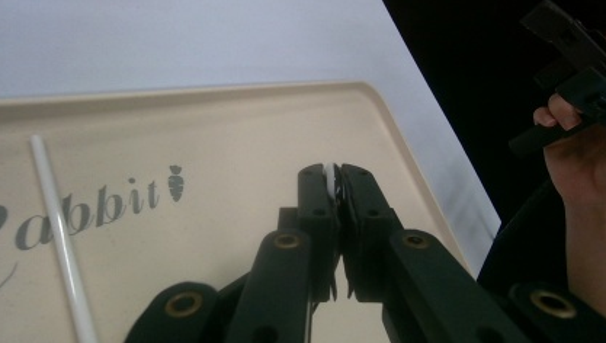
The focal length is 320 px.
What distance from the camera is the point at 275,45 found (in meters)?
0.278

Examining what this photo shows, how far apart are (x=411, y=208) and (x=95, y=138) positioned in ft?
0.910

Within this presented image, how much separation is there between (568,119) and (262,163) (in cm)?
28.8

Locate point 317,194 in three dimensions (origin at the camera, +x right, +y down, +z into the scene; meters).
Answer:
(0.004, 0.006, 0.090)

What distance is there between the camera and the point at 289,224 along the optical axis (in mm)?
84

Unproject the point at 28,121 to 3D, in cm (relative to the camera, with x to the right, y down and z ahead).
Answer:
(-11.7, -2.1, 13.3)

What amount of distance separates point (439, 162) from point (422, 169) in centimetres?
6.1

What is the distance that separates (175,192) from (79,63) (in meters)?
0.082

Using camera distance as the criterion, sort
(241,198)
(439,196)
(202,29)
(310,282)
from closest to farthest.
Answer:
(310,282)
(241,198)
(202,29)
(439,196)

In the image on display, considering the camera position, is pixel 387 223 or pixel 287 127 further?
pixel 287 127

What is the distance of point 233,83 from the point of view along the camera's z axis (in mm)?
226

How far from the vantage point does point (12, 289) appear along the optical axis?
0.369 feet

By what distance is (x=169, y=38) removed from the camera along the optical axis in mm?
204

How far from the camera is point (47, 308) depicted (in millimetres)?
116

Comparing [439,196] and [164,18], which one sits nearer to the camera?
[164,18]

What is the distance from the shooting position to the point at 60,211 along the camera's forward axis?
12.8cm

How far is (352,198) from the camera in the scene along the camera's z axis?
0.088 m

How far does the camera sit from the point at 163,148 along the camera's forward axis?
0.169 metres

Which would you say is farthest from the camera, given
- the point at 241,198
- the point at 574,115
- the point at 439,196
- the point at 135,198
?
the point at 439,196

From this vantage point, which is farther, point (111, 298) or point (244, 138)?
point (244, 138)

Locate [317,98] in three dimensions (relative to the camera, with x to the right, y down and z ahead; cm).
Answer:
(1.3, -6.6, 28.4)

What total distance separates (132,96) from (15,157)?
5.6cm

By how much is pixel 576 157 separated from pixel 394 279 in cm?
36.0
